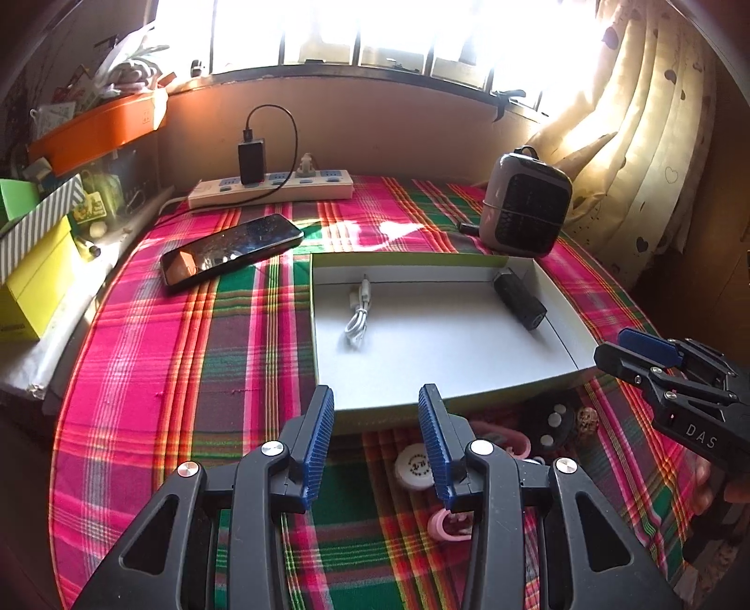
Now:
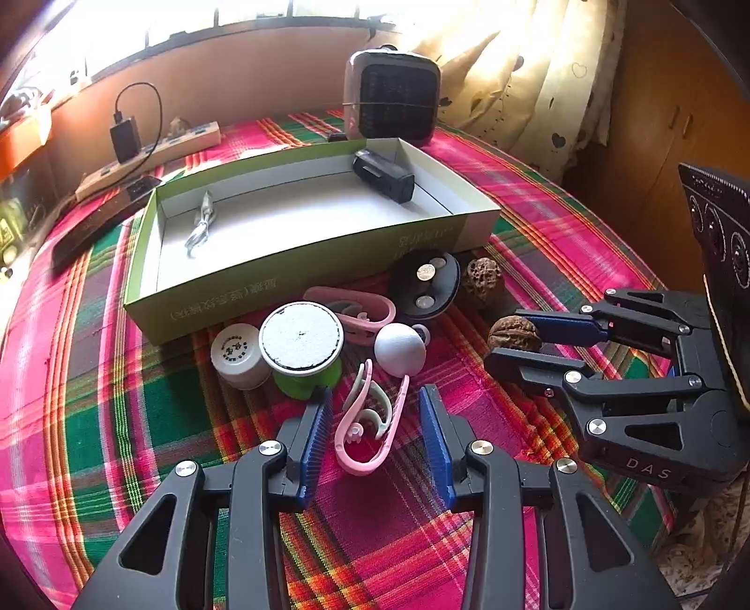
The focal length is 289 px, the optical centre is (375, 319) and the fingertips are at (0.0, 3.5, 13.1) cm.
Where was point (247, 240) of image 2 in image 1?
[407, 350]
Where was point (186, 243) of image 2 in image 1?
[347, 330]
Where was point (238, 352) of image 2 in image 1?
[423, 469]
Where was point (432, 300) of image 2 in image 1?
[552, 439]
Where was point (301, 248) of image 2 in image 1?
[475, 395]
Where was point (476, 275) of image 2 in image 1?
[583, 422]
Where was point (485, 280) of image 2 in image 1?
[587, 427]
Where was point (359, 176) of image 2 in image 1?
[498, 293]
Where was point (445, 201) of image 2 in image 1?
[564, 338]
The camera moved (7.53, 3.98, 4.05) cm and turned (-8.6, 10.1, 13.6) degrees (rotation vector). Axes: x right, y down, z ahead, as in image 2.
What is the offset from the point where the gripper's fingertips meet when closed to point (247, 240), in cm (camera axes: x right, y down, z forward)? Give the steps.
Same point in image 1: (407, 350)
Lens distortion: too large to triangulate
Estimated depth ≈ 18.5 cm
Right of the camera ≈ -9.0 cm
Down from the camera ≈ -5.5 cm
From the fingertips = (right, down, depth) − fingertips = (-9.0, -5.5, 18.5) − (0.0, 3.5, 13.1) = (-9.0, -9.0, 5.4) cm
If I closed now, would that point be between the fingertips? no
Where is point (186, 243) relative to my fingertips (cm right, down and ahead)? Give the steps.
Same point in image 1: (347, 330)
Lens distortion: too large to triangulate
Estimated depth ≈ 16.7 cm
Right of the camera ≈ -13.3 cm
Down from the camera ≈ -5.3 cm
From the fingertips = (right, down, depth) − fingertips = (-13.3, -5.3, 16.7) − (0.0, 3.5, 13.1) = (-13.3, -8.8, 3.6) cm
If I closed now, would that point be between the fingertips? no
